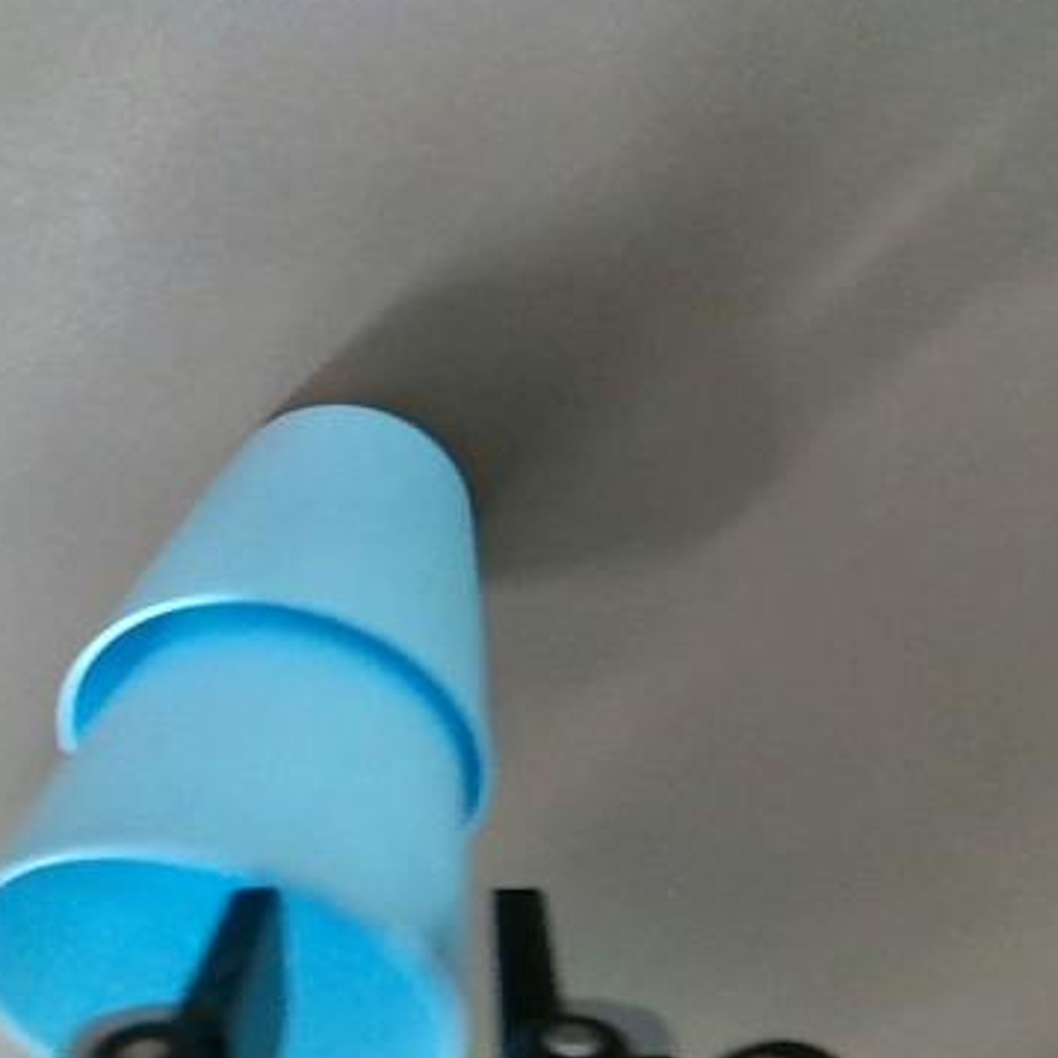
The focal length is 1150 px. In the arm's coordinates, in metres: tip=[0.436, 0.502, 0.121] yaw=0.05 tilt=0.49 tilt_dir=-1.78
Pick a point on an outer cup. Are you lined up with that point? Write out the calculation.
Outer cup: pixel (379, 509)
Spot straight below the gripper: (471, 526)
Gap right in the picture ≈ -0.013 m
Gap up in the picture ≈ 0.028 m
Picture right, in the arm's axes = (cos(yaw), sin(yaw)) = (cos(0.05), sin(0.05)) = (0.999, 0.050)
Picture up, in the arm's axes = (-sin(yaw), cos(yaw)) = (-0.050, 0.999)
Move = gap right × picture right + gap up × picture up = -0.013 × (0.999, 0.050) + 0.028 × (-0.050, 0.999) = (-0.014, 0.027) m
New position = tip + move = (0.436, 0.502) + (-0.014, 0.027) = (0.422, 0.529) m
Length of the move = √((-0.014)² + 0.027²) = 0.030 m
Lined up (within 0.02 m)? 0.030 ≥ 0.02, so no
